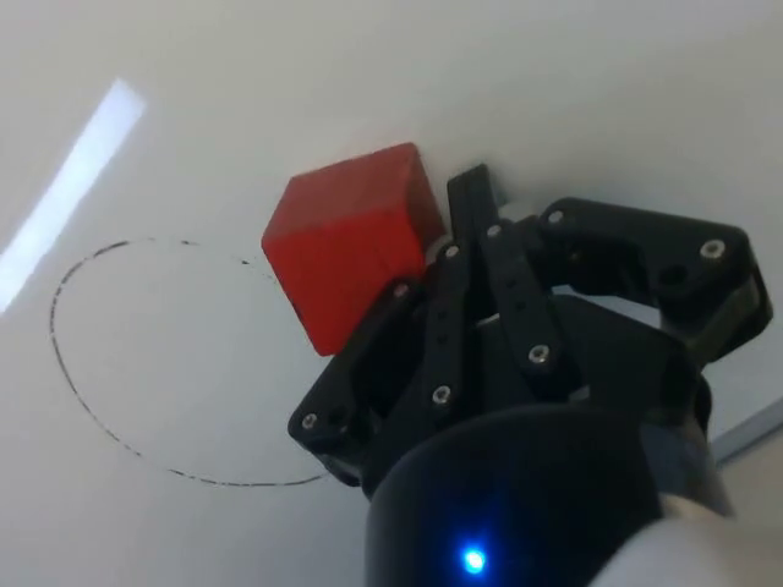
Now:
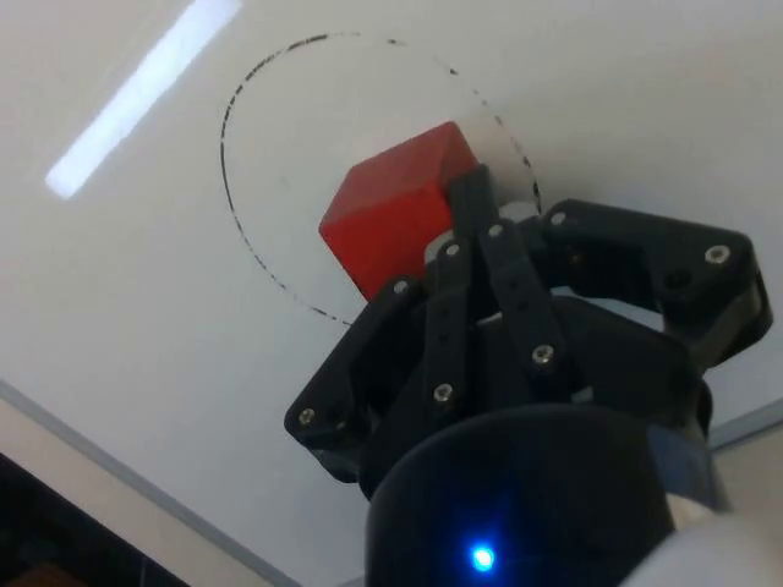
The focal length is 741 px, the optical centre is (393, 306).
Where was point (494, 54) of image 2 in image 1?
hidden
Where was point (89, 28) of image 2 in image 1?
out of view
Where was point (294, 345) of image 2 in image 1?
[159, 503]
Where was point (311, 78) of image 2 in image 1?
[121, 278]
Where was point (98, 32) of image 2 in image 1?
out of view
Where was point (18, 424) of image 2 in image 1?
out of view
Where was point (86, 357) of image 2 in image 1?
out of view
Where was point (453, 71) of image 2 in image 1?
[245, 263]
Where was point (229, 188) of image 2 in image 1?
[67, 374]
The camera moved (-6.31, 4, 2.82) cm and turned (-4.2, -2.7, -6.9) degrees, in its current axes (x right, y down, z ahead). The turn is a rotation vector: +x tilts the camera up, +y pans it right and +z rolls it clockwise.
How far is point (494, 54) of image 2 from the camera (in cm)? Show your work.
Same point in image 1: hidden, so can't triangulate
Estimated depth: about 26.4 cm
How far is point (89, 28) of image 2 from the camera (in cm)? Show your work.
Same point in image 1: out of view, so can't triangulate
Estimated depth: about 29.3 cm
